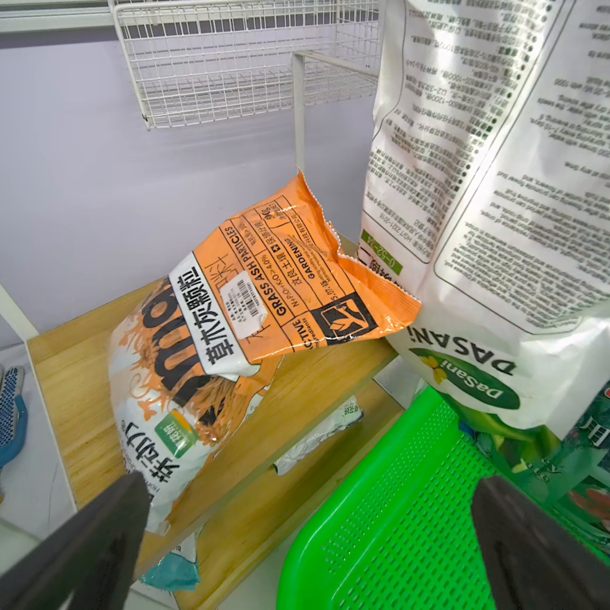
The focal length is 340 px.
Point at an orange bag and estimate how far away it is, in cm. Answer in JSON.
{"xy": [267, 293], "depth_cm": 20.0}
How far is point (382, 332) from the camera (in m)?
0.19
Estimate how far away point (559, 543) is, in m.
0.07
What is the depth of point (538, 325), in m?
0.17
